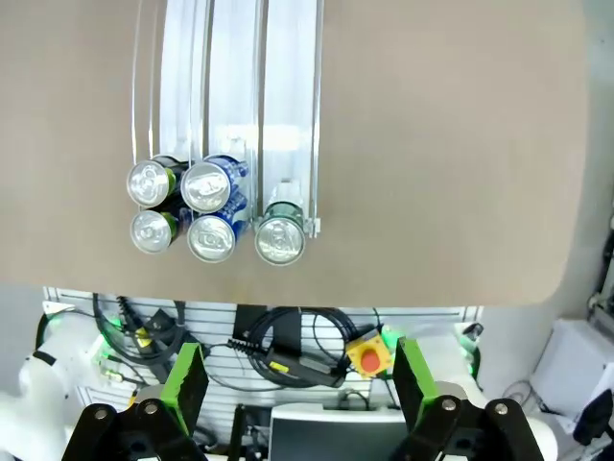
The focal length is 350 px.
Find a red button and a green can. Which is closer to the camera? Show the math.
Red button: at (369, 360), depth ~ 63.2 cm
Green can: at (280, 234), depth ~ 35.4 cm
Comparison: 35.4 < 63.2
Closer to the camera: green can
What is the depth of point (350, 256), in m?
0.51
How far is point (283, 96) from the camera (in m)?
0.44
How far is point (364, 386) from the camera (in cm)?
75.9
